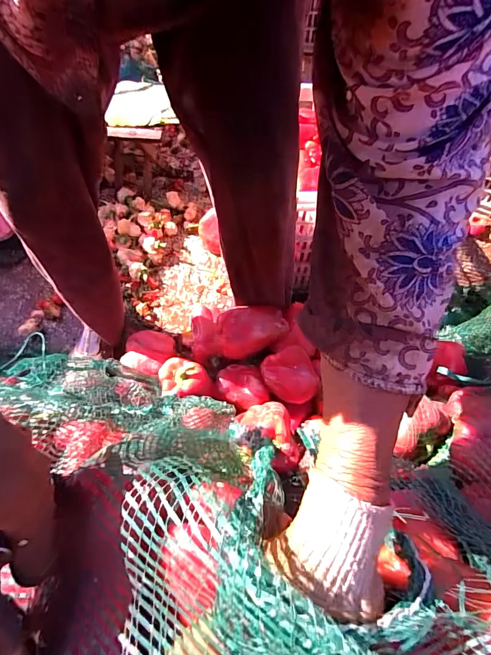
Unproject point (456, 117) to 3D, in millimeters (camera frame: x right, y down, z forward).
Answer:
(98, -98, 171)

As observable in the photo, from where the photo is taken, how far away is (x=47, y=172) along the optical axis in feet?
1.50

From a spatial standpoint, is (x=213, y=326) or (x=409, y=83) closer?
(x=409, y=83)

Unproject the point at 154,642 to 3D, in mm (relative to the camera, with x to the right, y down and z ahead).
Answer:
(-48, 165, 192)

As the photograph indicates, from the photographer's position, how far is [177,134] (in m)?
1.29

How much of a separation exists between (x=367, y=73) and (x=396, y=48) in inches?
0.59

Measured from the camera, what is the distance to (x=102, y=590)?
0.687 feet

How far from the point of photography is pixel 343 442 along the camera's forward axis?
20.6 centimetres

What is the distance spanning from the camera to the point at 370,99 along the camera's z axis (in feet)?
0.57

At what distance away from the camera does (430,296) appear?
0.20m

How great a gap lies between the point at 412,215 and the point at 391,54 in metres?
0.07

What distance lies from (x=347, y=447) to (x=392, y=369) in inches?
1.96

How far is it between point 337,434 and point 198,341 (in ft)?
1.91

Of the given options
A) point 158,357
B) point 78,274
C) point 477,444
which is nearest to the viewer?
point 477,444

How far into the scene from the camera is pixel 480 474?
380 mm

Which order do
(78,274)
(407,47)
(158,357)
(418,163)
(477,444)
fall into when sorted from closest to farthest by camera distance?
1. (407,47)
2. (418,163)
3. (477,444)
4. (78,274)
5. (158,357)

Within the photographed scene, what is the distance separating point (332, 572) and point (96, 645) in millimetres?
132

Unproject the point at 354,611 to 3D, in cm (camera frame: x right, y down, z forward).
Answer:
(5.7, 14.8, 19.0)

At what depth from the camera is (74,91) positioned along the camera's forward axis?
1.326 feet

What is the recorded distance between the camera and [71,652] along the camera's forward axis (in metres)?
0.20

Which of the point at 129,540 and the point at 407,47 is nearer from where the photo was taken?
the point at 407,47

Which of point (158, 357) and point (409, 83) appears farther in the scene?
point (158, 357)

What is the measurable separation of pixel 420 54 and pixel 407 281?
3.94 inches
